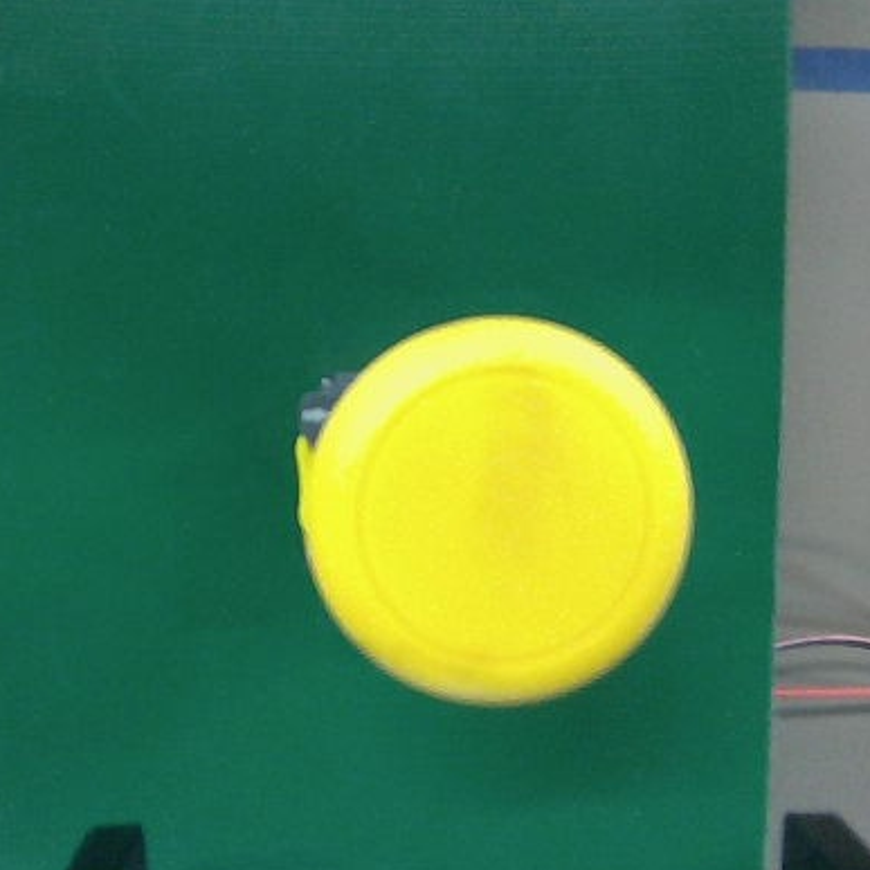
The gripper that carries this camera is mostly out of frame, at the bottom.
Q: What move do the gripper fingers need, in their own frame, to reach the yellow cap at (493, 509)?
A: right: 3 mm, up: 54 mm and back: 19 mm
